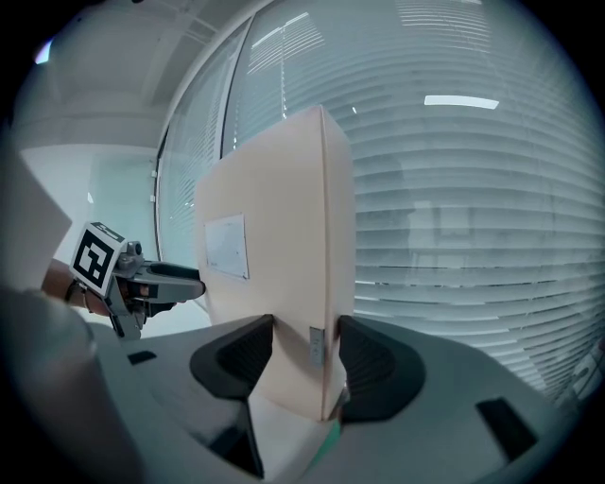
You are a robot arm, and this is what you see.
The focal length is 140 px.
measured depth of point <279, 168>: 9.8 cm
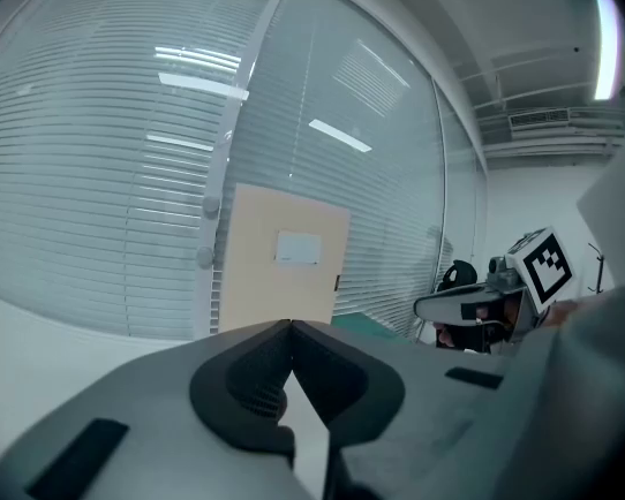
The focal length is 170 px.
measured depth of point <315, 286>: 34.9 cm
